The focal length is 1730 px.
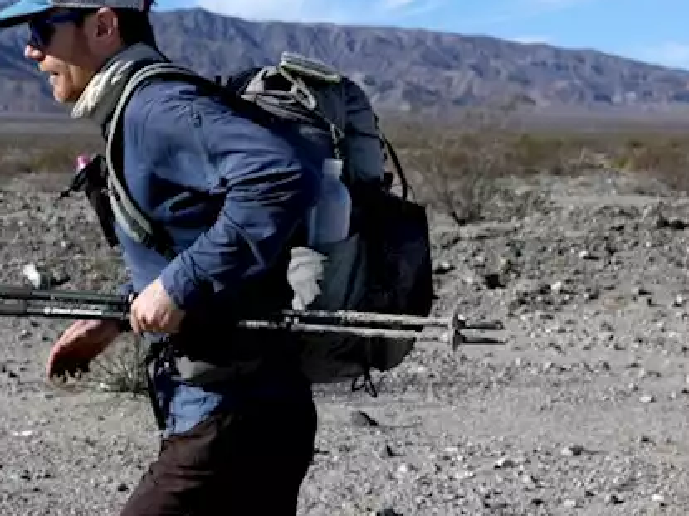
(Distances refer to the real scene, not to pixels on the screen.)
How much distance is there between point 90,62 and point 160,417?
667 millimetres

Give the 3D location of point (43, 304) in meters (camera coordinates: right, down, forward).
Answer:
(-0.57, 0.09, 3.27)

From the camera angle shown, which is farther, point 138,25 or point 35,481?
point 35,481

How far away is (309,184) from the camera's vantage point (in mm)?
2823

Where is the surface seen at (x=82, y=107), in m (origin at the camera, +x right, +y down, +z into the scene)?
(-0.46, -0.26, 3.01)

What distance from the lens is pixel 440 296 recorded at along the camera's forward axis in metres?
13.5

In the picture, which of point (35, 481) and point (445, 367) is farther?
point (445, 367)

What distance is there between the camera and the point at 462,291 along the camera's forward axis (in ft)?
43.8

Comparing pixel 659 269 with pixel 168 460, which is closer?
pixel 168 460

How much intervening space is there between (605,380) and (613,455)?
219cm

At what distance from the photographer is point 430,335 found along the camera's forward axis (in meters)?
3.06

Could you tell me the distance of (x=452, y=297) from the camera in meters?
13.2

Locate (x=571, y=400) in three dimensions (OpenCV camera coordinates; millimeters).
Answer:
(1151, 729, 8972)

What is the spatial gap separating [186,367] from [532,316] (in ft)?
31.4

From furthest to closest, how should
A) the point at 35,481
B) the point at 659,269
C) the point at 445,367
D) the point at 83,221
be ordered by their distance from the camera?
the point at 83,221 → the point at 659,269 → the point at 445,367 → the point at 35,481

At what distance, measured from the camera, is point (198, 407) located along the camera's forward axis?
3.06m

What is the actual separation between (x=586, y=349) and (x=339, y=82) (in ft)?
26.4

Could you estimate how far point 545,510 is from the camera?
254 inches

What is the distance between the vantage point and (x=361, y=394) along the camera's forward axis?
896 centimetres

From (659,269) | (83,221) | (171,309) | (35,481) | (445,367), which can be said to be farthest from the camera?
(83,221)

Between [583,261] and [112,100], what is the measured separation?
1145 centimetres

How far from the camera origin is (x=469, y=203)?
62.1 ft

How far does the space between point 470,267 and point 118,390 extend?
19.2ft
